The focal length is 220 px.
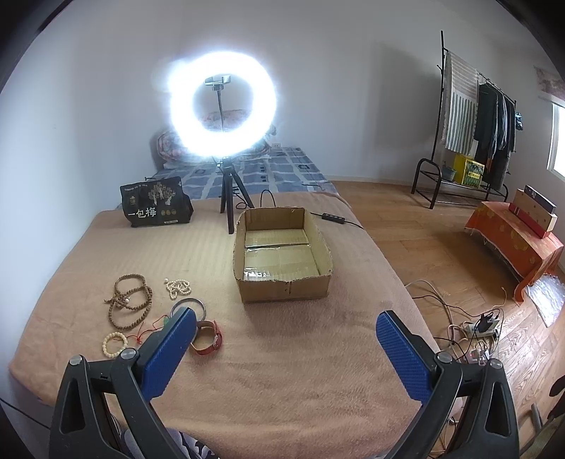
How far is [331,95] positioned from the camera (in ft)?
4.75

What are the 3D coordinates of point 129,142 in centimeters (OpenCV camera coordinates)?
(-80.8, -53.5, 82.4)

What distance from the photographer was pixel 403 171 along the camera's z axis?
1.88 m

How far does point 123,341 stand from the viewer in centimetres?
28.5

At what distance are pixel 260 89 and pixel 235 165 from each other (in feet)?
2.68

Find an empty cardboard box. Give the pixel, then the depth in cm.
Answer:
(283, 254), 49.0 cm

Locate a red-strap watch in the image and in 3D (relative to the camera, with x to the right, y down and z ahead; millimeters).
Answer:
(208, 339), at (-123, 154, 316)

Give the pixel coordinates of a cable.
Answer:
[335,217]

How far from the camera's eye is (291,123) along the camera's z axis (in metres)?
1.57

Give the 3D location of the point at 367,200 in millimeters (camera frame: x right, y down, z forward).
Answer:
(647, -352, 1589)

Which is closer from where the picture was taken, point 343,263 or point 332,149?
point 343,263

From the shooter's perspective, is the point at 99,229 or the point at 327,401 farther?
the point at 99,229

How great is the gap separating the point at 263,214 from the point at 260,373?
15.19 inches

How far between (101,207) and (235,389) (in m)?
0.90

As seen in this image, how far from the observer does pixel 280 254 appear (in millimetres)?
489

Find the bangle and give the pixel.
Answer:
(189, 304)

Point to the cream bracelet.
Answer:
(115, 344)

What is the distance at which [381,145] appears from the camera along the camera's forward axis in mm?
1726

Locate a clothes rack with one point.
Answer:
(470, 124)

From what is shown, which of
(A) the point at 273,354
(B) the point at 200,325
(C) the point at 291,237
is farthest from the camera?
(C) the point at 291,237

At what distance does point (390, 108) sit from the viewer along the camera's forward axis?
1.50m

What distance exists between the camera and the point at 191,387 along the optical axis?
0.24 m

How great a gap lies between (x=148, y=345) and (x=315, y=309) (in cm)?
33.2
